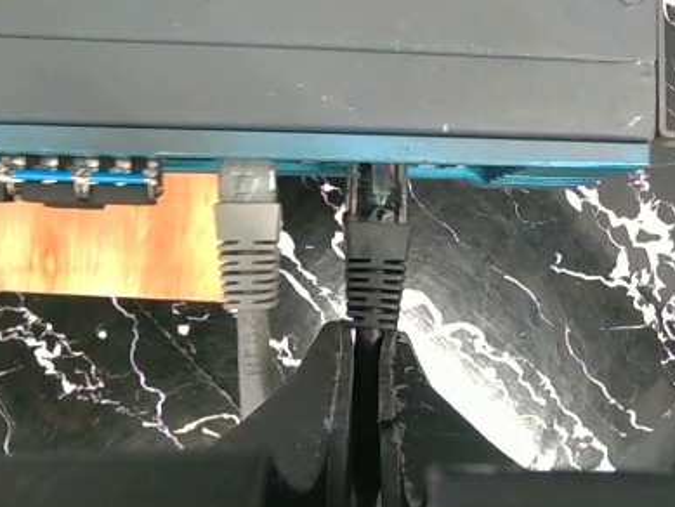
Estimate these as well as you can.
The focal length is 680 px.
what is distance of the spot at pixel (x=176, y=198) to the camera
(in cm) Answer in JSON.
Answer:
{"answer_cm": 41.7}
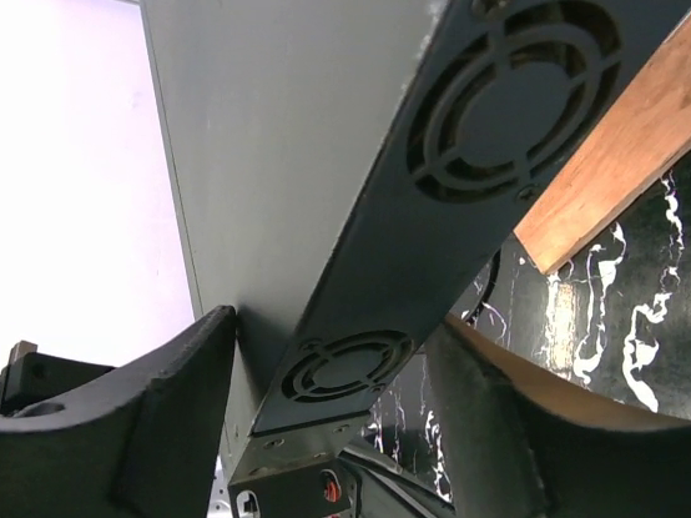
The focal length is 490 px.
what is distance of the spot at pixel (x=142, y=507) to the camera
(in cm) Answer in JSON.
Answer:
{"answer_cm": 7.8}
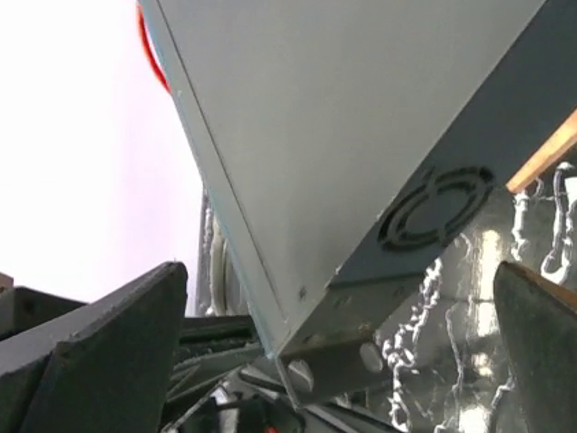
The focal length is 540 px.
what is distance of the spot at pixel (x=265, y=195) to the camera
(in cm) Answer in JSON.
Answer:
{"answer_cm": 19.0}
